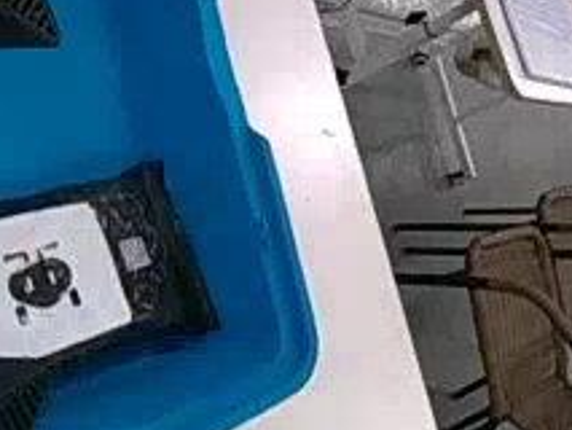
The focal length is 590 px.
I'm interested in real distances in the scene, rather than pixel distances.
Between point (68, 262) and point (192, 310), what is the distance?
2.71 inches

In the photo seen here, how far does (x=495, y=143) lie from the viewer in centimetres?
256.0

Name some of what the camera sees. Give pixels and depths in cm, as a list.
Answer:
- black pouch (157, 240): 28.2 cm

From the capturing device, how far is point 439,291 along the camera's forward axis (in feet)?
6.347

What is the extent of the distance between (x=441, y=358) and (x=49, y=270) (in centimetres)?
176.9

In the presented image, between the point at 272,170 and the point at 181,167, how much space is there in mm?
51

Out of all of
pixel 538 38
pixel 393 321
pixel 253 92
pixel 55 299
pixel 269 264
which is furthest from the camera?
pixel 538 38

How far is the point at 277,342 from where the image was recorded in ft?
0.876

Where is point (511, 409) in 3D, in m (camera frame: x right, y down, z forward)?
(0.459, 0.398, 1.211)

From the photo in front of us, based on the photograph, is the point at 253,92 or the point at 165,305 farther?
the point at 253,92

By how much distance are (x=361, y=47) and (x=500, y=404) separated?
0.789 meters

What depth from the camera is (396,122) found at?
201.2cm

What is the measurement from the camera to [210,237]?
0.289m

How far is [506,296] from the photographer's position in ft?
4.334

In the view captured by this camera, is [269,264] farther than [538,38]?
No

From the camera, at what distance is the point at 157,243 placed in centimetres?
28.1

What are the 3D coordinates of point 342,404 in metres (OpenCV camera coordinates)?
(0.036, 0.123, 0.382)

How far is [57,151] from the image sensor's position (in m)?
0.283
